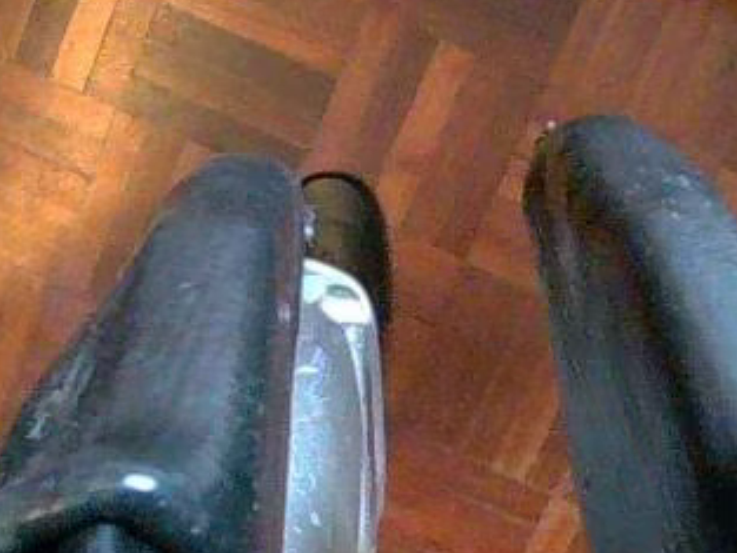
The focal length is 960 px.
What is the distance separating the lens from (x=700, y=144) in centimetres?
63.3

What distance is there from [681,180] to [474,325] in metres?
0.588

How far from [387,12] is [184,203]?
575 millimetres

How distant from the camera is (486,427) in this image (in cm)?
67.3

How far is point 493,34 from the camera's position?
62.7 centimetres

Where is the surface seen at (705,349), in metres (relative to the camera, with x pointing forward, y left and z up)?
(0.061, -0.022, -0.005)

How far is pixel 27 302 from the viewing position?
2.173 ft

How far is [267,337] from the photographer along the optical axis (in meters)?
0.065

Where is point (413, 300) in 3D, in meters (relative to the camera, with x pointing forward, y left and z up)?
(0.660, -0.030, -0.017)

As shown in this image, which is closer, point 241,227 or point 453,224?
point 241,227

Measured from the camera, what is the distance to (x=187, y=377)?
0.061 meters

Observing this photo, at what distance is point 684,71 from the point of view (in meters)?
0.625

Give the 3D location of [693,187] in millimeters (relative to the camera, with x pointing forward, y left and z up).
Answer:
(75, -26, 7)

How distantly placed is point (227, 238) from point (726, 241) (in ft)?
0.124

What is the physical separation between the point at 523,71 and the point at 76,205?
322 mm

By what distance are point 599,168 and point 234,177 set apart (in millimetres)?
32

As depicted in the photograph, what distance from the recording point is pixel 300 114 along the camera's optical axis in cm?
64.1

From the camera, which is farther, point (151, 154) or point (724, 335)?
point (151, 154)

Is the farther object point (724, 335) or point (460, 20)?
point (460, 20)

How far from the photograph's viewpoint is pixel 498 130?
2.091 feet
